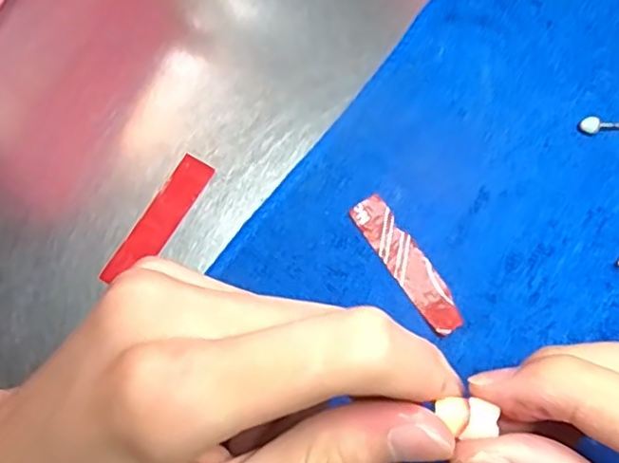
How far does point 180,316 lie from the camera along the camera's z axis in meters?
0.147

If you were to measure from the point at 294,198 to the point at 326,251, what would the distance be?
0.024 meters

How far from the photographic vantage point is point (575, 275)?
242 mm

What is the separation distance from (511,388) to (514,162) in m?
0.130

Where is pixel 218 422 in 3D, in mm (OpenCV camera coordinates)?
(-19, 40, 132)

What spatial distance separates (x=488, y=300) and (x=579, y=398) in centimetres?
9.9

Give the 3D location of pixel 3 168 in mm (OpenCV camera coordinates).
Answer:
(-149, -31, 310)

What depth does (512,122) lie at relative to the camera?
0.856 ft

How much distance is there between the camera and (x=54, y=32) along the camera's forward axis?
12.02 inches

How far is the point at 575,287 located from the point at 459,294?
45 millimetres

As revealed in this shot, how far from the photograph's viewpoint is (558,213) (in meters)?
0.250

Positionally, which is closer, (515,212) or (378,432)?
(378,432)

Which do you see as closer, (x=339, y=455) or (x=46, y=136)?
(x=339, y=455)

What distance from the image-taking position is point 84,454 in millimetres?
139

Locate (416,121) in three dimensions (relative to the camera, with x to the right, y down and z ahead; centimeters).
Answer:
(4.4, -4.5, 26.0)

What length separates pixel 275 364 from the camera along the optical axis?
0.130 meters

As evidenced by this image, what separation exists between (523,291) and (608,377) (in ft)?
0.332

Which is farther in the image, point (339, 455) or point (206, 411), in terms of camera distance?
point (339, 455)

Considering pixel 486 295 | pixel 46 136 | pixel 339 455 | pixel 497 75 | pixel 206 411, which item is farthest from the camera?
pixel 46 136

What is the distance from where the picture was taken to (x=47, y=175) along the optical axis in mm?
342

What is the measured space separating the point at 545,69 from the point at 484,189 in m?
0.062

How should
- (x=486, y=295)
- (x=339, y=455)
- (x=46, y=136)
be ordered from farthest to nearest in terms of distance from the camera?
(x=46, y=136), (x=486, y=295), (x=339, y=455)

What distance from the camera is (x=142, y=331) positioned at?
0.144 metres
